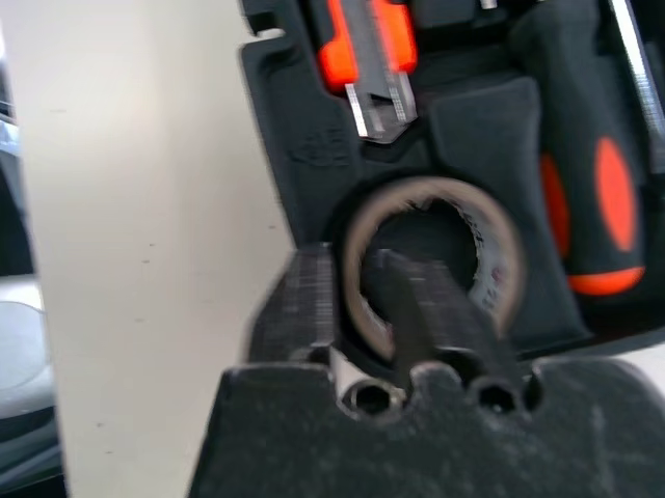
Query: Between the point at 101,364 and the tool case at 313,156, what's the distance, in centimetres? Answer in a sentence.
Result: Taking depth into account, the point at 101,364 and the tool case at 313,156 are 9.8 centimetres apart.
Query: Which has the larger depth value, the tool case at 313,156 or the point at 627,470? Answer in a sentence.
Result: Between the point at 627,470 and the tool case at 313,156, the one that lies farther from the camera is the tool case at 313,156.
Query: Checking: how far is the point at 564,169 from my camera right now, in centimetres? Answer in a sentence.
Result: The estimated depth of the point at 564,169 from the camera is 12.4 centimetres.
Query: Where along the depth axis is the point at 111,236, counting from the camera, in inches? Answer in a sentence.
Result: The distance from the camera to the point at 111,236 is 5.4 inches.
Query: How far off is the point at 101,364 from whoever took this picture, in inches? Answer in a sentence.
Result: Seen from the camera, the point at 101,364 lies at a depth of 5.3 inches.
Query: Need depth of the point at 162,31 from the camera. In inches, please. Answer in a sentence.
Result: From the lens, the point at 162,31 is about 5.5 inches away.
